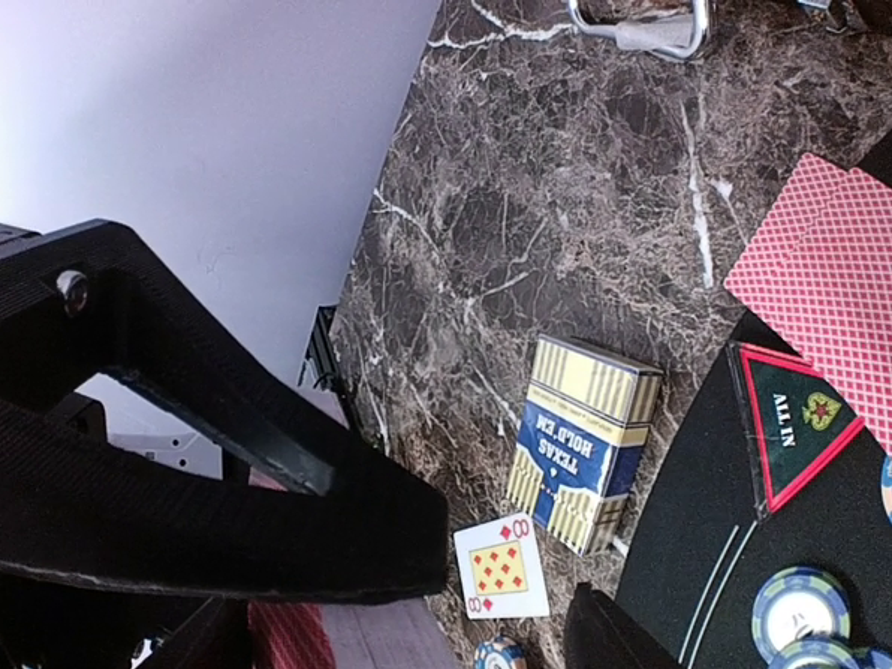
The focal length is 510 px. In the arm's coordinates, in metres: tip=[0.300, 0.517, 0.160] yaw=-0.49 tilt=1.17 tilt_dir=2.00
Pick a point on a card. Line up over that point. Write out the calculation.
Card: at (497, 553)
Where the gripper would land: (743, 521)
Offset right in the picture ≈ -0.165 m
Offset up in the picture ≈ -0.037 m
Picture right, in the arm's axes = (cos(yaw), sin(yaw)) = (cos(-0.49), sin(-0.49)) = (0.882, -0.471)
Picture up, in the arm's axes = (-sin(yaw), cos(yaw)) = (0.471, 0.882)
Move = offset right × picture right + offset up × picture up = -0.165 × (0.882, -0.471) + (-0.037) × (0.471, 0.882) = (-0.163, 0.045) m
Target = tip + move = (0.300, 0.517) + (-0.163, 0.045) = (0.137, 0.562) m
Length of the move = √((-0.163)² + 0.045²) = 0.169 m
Lined up to begin with (within 0.02 m)? 0.169 ≥ 0.02, so no
